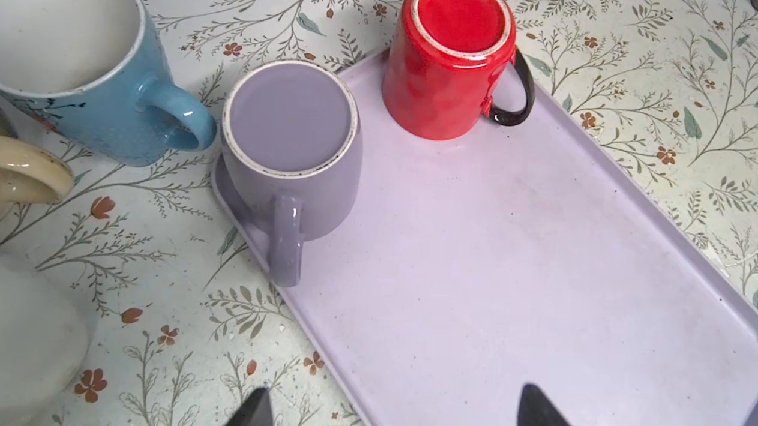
If a person looks straight into the lens, is the purple mug @ (291, 126) on their right side relative to the red mug @ (455, 36)?

yes

Would the centre of the photo get closer to the lilac tray @ (503, 269) if the lilac tray @ (503, 269) were nudged slightly leftward?

yes

Which way could the red mug @ (455, 36) slide in the image and risk hitting the purple mug @ (291, 126), right or left?

left

Using the usual image convention with the origin at the top-left corner, which has a smaller row index: the red mug @ (455, 36) or the purple mug @ (291, 126)?

the red mug

Discarding the one that sits higher in the picture, which of the purple mug @ (291, 126) or the red mug @ (455, 36) is kept?

the purple mug

